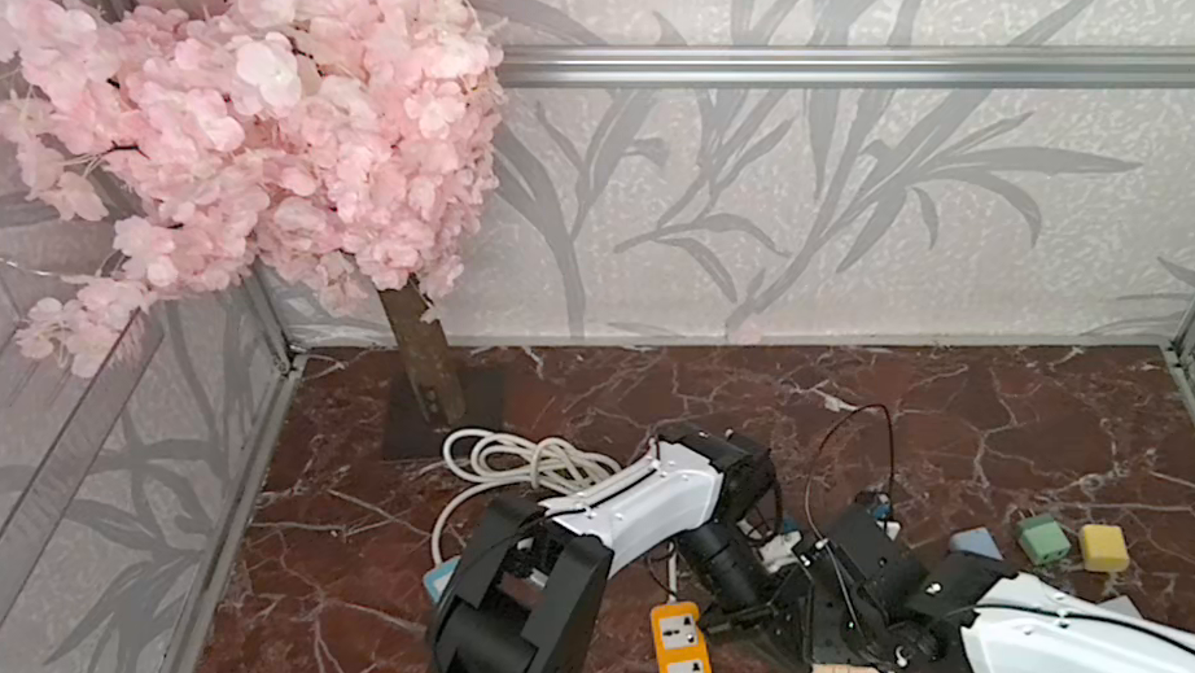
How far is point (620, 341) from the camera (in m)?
1.24
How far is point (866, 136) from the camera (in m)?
1.05
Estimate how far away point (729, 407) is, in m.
1.17
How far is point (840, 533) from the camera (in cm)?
69.0
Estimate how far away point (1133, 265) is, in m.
1.19
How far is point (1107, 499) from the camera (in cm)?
108.4
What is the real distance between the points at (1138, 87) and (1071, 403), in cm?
37.0
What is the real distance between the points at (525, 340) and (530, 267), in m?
0.11
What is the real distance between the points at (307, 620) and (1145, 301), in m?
1.07
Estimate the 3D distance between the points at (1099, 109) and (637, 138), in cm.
50.0
